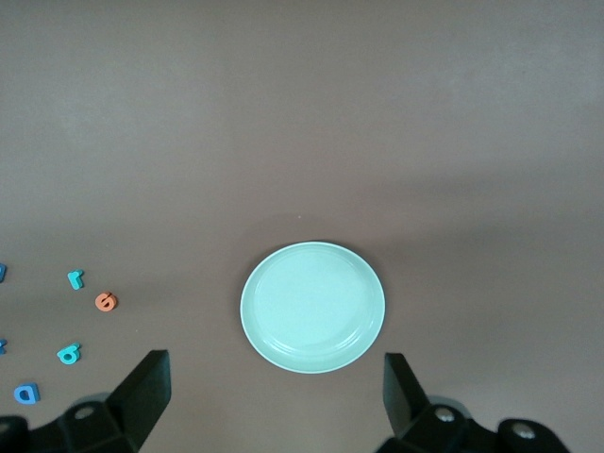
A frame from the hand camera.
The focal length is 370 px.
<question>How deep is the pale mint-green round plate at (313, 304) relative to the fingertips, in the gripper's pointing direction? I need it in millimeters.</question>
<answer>Approximately 347 millimeters.</answer>
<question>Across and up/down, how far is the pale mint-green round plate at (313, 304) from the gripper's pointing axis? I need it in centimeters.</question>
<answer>It's 2.8 centimeters to the right and 8.9 centimeters down.</answer>
